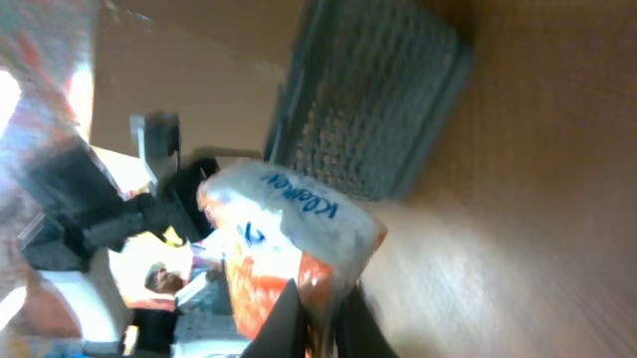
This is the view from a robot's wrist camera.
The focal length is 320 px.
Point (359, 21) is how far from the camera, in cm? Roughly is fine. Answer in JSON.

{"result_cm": 48}

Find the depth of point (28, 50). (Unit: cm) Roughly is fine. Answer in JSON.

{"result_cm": 175}

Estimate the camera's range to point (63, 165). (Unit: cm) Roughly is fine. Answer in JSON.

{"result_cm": 33}

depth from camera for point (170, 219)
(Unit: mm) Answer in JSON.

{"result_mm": 341}

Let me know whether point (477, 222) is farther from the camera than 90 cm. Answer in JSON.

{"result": false}

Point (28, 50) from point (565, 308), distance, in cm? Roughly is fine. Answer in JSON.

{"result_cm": 246}

